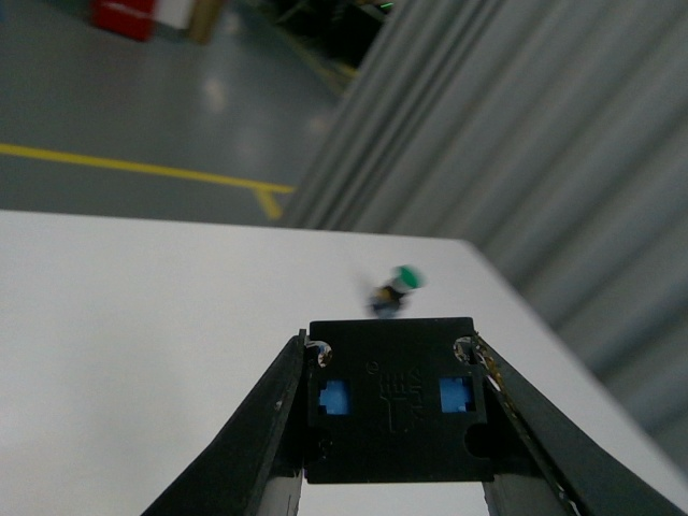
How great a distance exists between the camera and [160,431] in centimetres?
33.3

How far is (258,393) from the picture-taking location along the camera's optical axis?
0.076m

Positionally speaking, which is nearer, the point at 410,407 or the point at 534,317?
the point at 410,407

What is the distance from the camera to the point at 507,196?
2.994 feet

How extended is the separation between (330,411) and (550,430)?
38mm

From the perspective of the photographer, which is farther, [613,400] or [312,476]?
[613,400]

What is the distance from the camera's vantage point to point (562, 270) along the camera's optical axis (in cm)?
82.4

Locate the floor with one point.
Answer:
(129, 97)

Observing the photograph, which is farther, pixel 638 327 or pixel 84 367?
pixel 638 327

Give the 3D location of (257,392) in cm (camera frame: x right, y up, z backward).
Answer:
(-1.6, -2.3, -7.8)

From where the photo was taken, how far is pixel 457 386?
0.082m

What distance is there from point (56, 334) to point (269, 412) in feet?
1.173

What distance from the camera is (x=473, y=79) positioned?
934mm

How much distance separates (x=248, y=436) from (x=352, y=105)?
1.150 m

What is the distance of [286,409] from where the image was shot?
0.237 ft

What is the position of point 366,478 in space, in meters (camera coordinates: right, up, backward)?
(0.004, -0.038, -0.076)

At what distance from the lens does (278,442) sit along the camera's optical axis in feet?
0.218

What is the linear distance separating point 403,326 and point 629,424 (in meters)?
0.834
